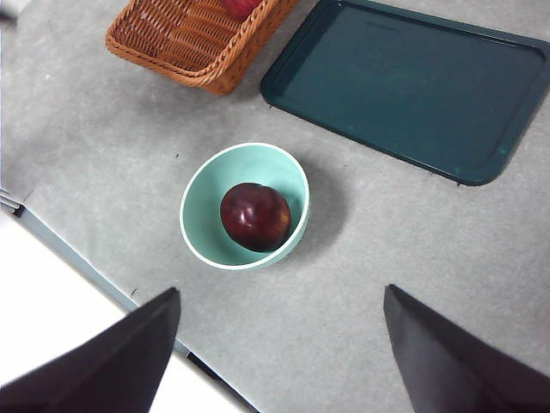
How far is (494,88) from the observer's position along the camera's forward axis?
366 mm

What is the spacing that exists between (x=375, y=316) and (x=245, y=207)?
0.462 ft

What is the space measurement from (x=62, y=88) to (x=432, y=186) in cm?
52.8

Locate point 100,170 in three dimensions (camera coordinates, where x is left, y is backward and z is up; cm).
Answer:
(22.4, -48.0, 4.3)

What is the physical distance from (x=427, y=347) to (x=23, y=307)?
47.4 centimetres

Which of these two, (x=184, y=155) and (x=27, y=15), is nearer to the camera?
(x=184, y=155)

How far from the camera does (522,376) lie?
7.3 centimetres

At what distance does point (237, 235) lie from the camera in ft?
1.106

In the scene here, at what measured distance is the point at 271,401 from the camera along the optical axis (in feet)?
1.049

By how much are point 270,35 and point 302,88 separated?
9.6 cm

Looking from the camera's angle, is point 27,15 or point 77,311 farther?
point 27,15

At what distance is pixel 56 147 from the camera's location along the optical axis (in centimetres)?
52.0

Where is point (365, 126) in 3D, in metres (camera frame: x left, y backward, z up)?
(-0.084, -0.390, 0.079)

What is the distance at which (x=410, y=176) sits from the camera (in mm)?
361

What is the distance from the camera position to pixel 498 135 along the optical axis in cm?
34.7

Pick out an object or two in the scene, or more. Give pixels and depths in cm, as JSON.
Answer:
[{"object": "bowl", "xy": [204, 207], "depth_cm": 36.7}, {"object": "plum", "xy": [255, 216], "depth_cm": 32.7}]

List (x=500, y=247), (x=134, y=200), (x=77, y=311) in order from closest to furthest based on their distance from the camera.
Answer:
(x=500, y=247)
(x=77, y=311)
(x=134, y=200)

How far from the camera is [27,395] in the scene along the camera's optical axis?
6.9 cm
